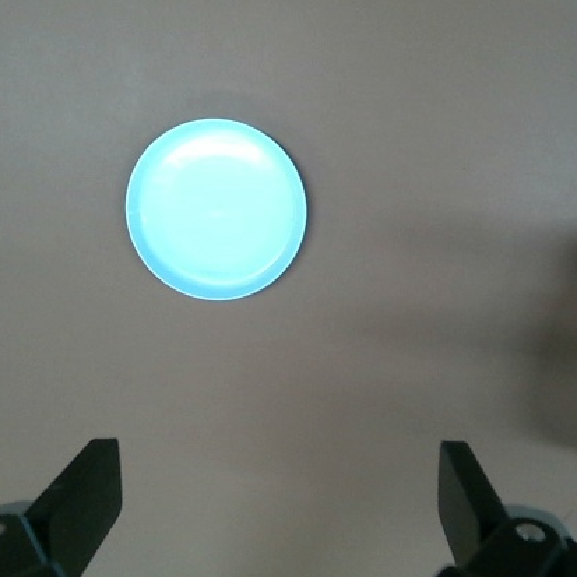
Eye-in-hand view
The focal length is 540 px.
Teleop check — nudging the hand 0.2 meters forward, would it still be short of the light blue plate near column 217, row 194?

yes

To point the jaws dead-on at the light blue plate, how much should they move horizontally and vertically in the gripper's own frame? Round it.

Jog 0.09 meters to the left and 0.10 meters up.

